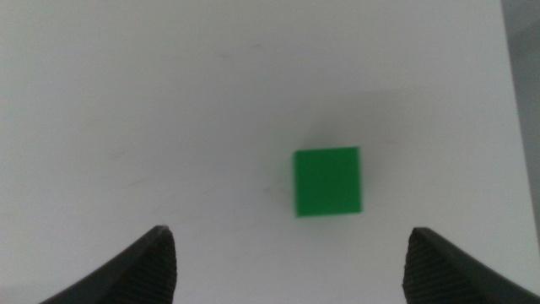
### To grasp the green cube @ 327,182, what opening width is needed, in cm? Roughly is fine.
6

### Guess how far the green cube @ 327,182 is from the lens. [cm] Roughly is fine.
32

